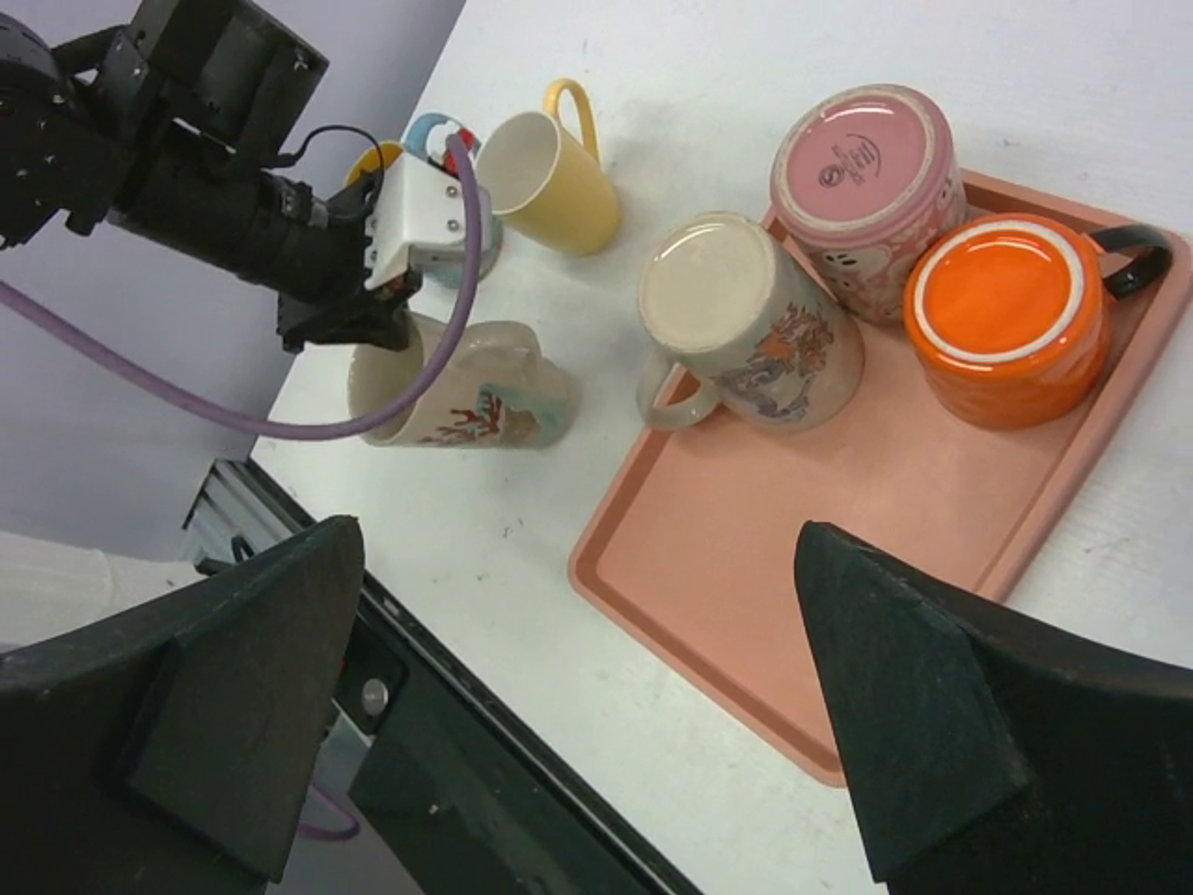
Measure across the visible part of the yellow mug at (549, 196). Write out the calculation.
Actual size ~ 10.3 cm
Edge pixels: (525, 113), (566, 252)
Apparent size = sqrt((566 - 525)**2 + (252 - 113)**2) = 145 px
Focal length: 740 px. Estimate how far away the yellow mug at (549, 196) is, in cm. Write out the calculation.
Depth = focal length * actual size / apparent size = 740 * 10.3 / 145 = 52.6 cm
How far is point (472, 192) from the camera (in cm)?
36.8
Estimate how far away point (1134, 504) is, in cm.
37.3
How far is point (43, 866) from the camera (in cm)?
6.6
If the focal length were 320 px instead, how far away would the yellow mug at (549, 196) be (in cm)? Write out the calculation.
Depth = focal length * actual size / apparent size = 320 * 10.3 / 145 = 22.7 cm
